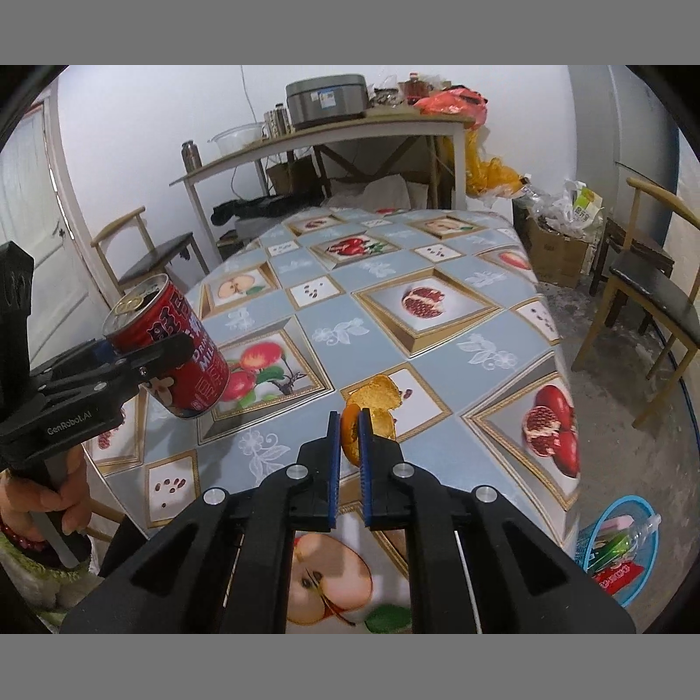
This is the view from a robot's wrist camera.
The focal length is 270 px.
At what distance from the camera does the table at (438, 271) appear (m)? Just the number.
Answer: 0.349
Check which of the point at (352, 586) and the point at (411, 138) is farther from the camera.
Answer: point at (411, 138)
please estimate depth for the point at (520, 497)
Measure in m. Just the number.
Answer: 0.132
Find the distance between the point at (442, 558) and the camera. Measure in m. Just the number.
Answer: 0.044
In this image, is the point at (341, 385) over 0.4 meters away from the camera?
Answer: No.
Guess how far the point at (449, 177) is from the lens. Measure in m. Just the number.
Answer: 1.283
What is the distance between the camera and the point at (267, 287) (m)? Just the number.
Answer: 0.386
